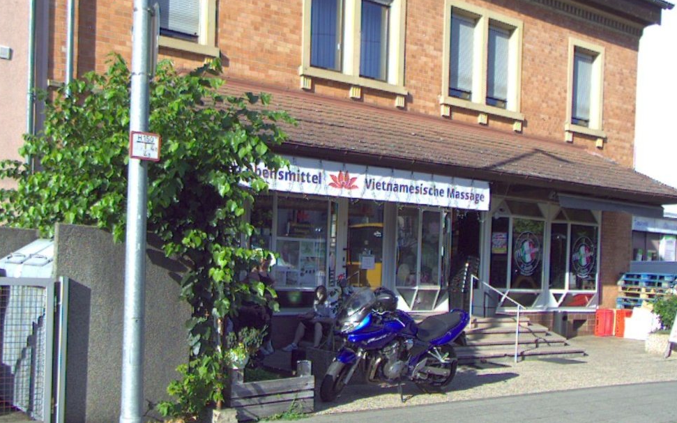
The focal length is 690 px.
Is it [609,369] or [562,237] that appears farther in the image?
[562,237]

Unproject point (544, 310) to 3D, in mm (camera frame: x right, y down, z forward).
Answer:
(4506, 2155, 16074)

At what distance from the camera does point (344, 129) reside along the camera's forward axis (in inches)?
445

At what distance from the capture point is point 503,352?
38.5ft

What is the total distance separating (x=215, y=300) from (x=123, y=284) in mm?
1044

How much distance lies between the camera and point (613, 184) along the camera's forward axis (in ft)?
48.9

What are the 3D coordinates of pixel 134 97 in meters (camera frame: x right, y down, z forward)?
(-1.55, -0.84, 5.12)

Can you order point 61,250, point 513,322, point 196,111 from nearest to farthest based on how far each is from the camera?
point 61,250 < point 196,111 < point 513,322

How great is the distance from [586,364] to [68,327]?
838 centimetres

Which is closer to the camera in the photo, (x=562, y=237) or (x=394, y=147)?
(x=394, y=147)

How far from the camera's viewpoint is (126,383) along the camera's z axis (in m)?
4.97

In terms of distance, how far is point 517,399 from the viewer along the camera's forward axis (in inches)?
309

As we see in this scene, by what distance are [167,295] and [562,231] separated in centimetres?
1224

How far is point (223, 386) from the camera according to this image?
20.2 feet

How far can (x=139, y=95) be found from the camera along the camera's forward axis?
5.22 metres

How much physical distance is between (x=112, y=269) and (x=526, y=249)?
11541 mm

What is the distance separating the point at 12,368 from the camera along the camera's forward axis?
17.9 feet

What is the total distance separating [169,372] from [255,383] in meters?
0.84

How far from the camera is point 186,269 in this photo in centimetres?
601

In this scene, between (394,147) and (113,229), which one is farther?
(394,147)

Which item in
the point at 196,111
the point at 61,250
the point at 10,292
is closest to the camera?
the point at 61,250

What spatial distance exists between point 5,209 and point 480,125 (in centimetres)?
992

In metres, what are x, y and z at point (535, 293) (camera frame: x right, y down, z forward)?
(4.28, 1.78, 16.03)
